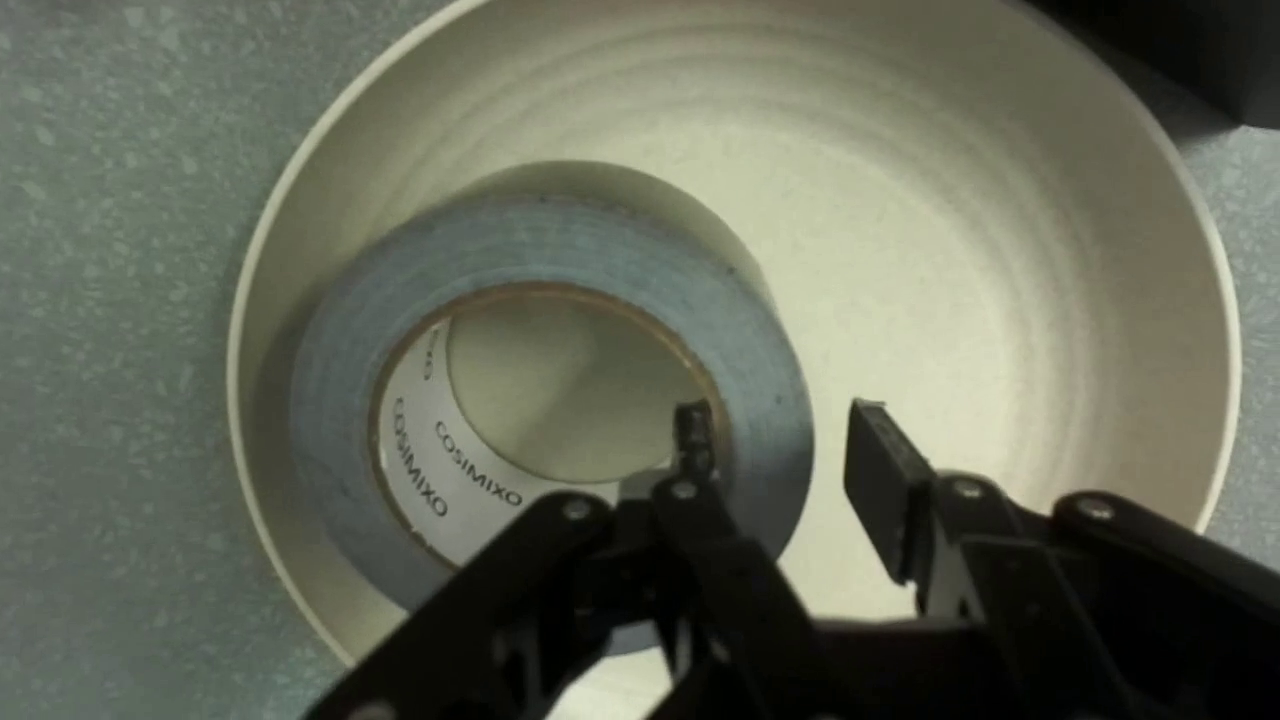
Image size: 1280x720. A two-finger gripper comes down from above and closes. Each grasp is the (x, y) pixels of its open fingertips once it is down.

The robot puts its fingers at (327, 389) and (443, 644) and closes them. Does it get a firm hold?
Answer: No

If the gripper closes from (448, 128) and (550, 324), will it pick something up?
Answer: Yes

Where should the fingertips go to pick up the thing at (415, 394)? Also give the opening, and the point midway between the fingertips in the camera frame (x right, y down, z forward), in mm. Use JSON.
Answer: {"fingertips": [[473, 133], [540, 313]], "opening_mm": 46, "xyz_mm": [-33, -33, 180]}

